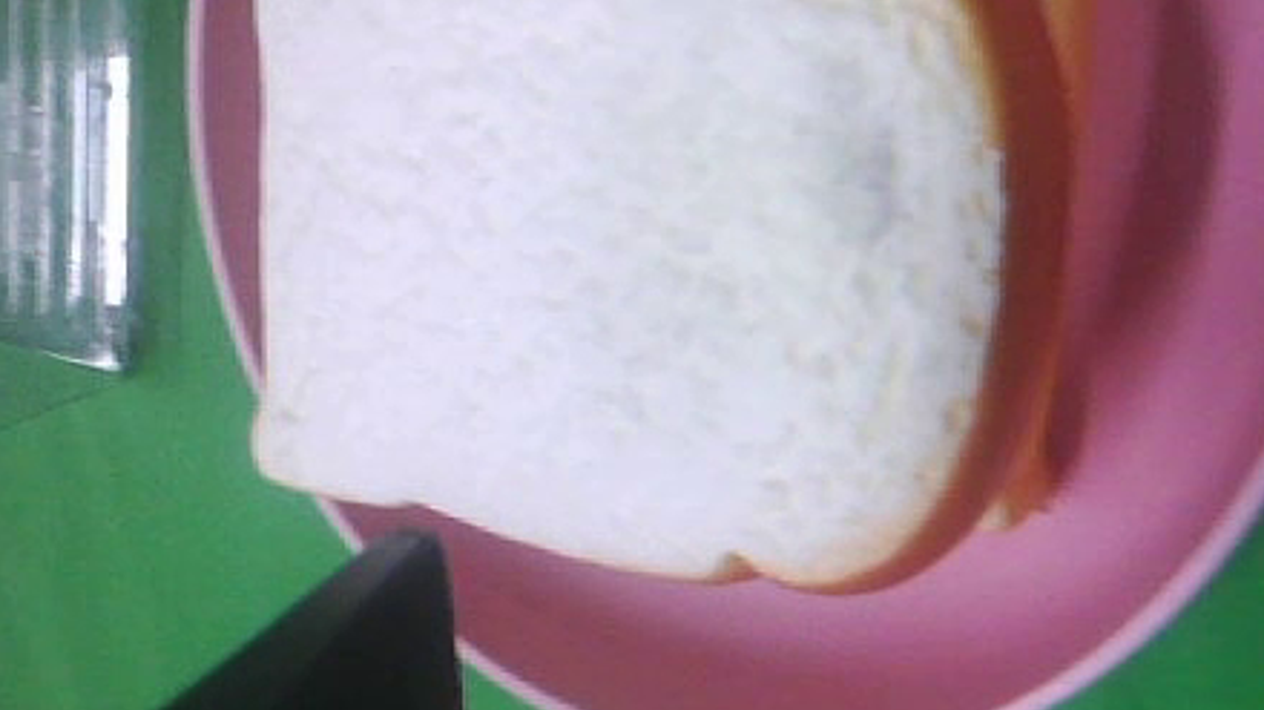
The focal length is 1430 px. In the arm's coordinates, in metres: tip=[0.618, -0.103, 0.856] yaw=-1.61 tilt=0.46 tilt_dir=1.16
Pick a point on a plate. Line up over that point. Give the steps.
Plate: at (1230, 153)
Going straight down, the gripper lands at: (1131, 324)
Error right in the picture ~ 0.013 m
Error up in the picture ~ 0.027 m
Picture right, in the arm's axes = (cos(yaw), sin(yaw)) = (cos(-1.61), sin(-1.61)) = (-0.039, -0.999)
Picture up, in the arm's axes = (-sin(yaw), cos(yaw)) = (0.999, -0.039)
Move = error right * picture right + error up * picture up = 0.013 * (-0.039, -0.999) + 0.027 * (0.999, -0.039) = (0.026, -0.014) m
Target = tip + move = (0.618, -0.103) + (0.026, -0.014) = (0.644, -0.117) m
Length of the move = sqrt(0.026**2 + (-0.014)**2) = 0.030 m
Already lined up (within 0.02 m)? 0.030 >= 0.02, so no
